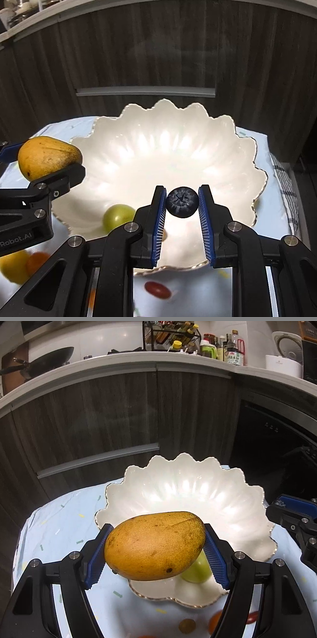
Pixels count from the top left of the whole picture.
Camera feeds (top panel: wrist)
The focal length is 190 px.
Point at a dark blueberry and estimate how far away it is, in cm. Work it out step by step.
Position in the image: (182, 202)
Edge pixels: (182, 186), (182, 218)
Span in pixels = 218 - 186 = 32 px
True span ~ 2.0 cm
Distance from the camera = focal length * true span / span in pixels = 190 * 2.0 / 32 = 11.9 cm
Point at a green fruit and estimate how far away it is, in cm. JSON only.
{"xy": [117, 217], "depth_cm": 19.0}
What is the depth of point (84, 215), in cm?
21.7
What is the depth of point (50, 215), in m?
0.088
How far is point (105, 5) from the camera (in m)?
0.459
